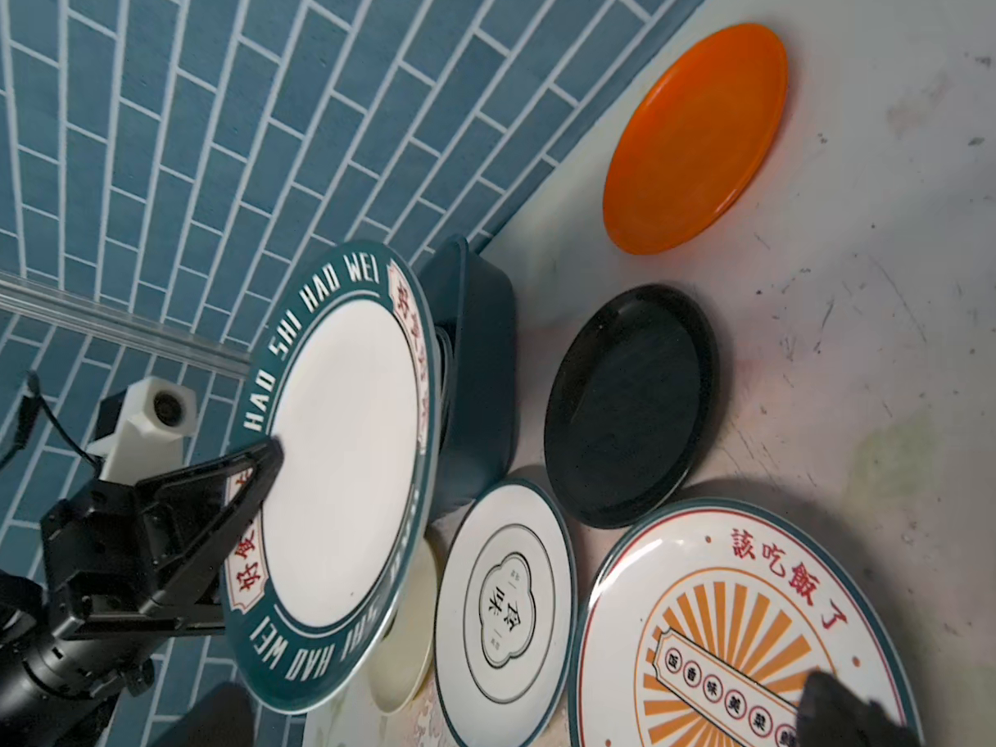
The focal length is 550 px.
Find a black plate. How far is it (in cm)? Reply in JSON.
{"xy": [635, 384], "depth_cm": 37.1}
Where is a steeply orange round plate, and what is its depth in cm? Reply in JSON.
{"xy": [706, 122], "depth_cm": 38.9}
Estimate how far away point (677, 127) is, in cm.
41.0
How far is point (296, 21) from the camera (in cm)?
48.0
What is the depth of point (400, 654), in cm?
53.6
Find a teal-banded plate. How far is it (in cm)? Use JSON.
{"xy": [340, 384], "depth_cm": 25.6}
